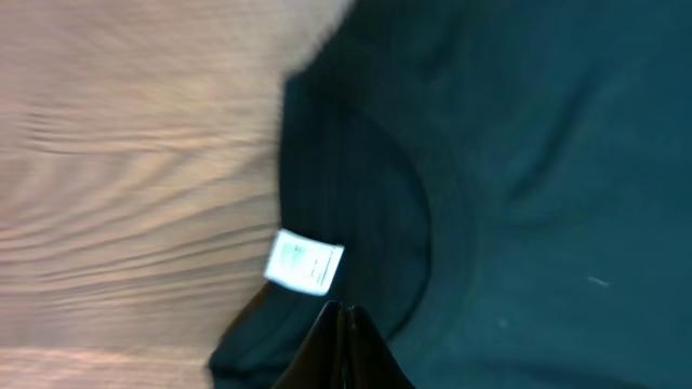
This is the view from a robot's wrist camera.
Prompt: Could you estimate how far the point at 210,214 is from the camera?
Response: around 185 mm

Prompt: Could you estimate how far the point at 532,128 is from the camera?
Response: around 158 mm

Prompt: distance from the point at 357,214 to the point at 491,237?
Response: around 68 mm

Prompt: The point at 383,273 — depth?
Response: around 186 mm

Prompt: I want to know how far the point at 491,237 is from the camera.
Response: around 175 mm

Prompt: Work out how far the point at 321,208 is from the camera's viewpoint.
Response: around 178 mm

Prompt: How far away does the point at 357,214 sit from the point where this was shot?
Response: around 178 mm

